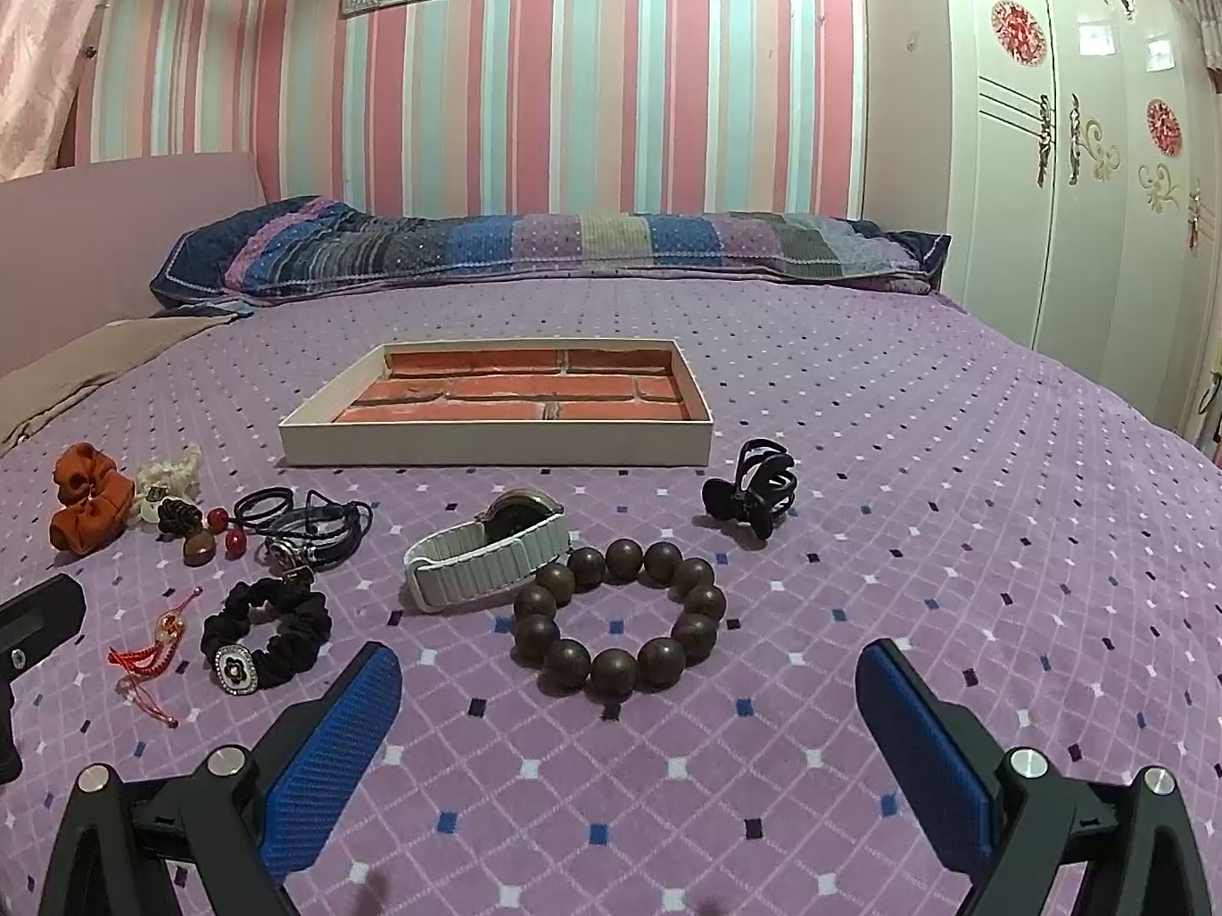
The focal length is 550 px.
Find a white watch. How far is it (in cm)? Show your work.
Pixel: (491, 554)
Endpoints: (411, 596), (562, 509)
Size in pixels = √((562 − 411)² + (596 − 509)²) = 174 px
True size ≈ 8.5 cm
Depth = focal length × true size / size in pixels = 550 × 8.5 / 174 = 26.9 cm
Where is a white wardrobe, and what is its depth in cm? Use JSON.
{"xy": [1047, 216], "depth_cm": 112.1}
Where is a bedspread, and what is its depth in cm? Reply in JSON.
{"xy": [705, 884], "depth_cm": 14.7}
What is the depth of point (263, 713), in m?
0.19
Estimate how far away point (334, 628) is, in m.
0.23
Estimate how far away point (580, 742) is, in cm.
19.2
